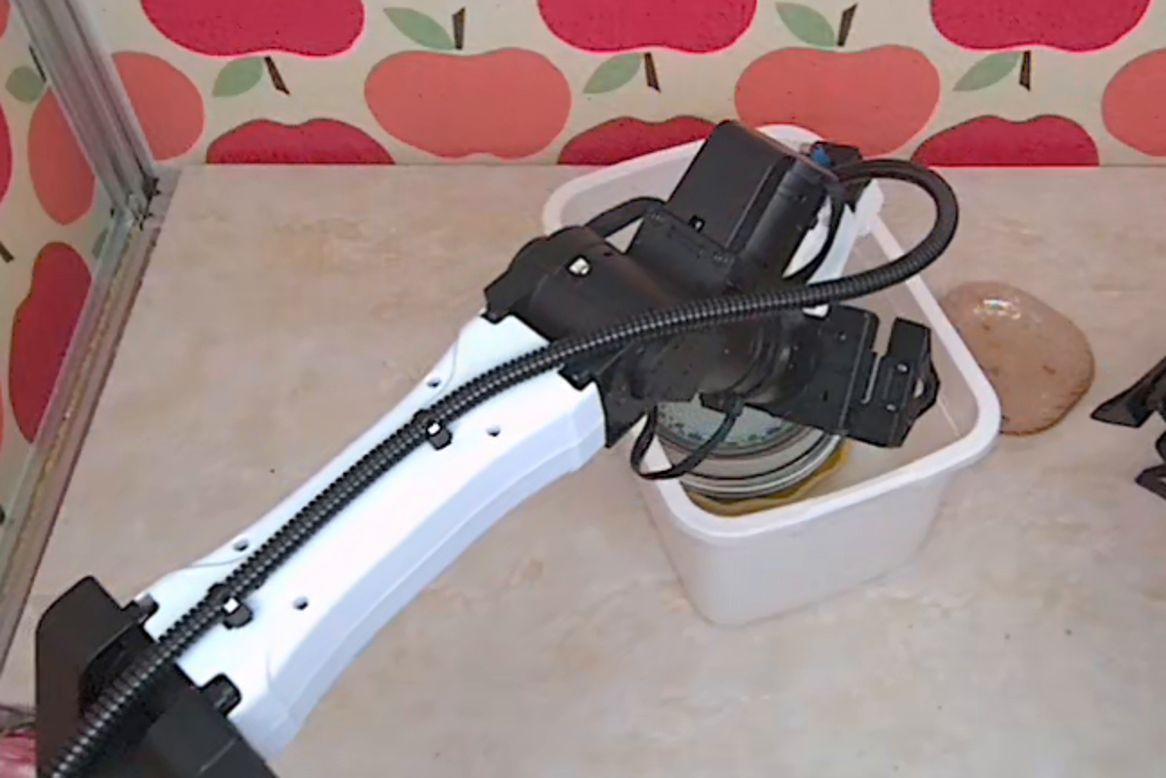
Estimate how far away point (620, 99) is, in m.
1.203
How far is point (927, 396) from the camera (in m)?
0.731
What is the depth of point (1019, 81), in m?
1.197
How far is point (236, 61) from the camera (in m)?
1.170
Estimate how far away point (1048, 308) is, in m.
1.115
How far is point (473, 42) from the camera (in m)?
1.160
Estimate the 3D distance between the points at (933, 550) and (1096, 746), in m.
0.174
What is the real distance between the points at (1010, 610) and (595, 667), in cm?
30.5
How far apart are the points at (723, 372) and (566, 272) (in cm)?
10.9
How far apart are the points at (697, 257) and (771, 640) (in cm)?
45.0
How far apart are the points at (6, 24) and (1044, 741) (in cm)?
97.6
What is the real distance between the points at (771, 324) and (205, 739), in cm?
31.9
